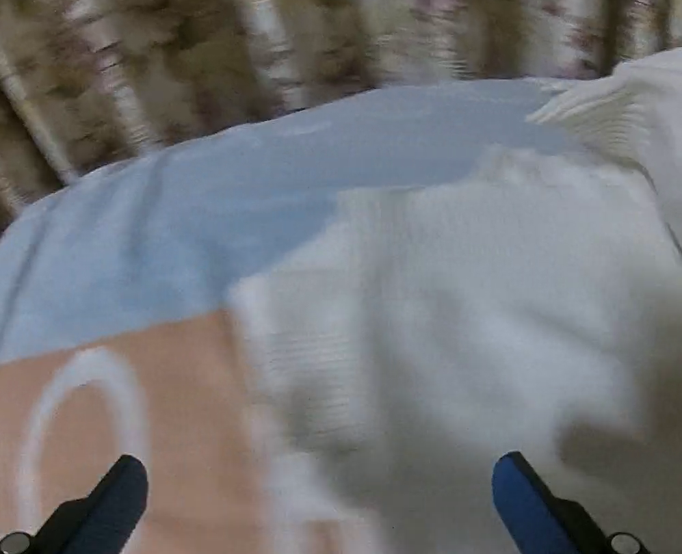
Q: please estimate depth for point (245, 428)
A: About 18.7 centimeters
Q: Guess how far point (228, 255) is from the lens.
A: About 27.1 centimeters
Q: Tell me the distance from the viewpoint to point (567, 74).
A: About 52.6 centimeters
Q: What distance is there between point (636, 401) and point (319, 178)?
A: About 25.5 centimeters
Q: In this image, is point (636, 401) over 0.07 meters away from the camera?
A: Yep
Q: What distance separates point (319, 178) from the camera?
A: About 31.2 centimeters
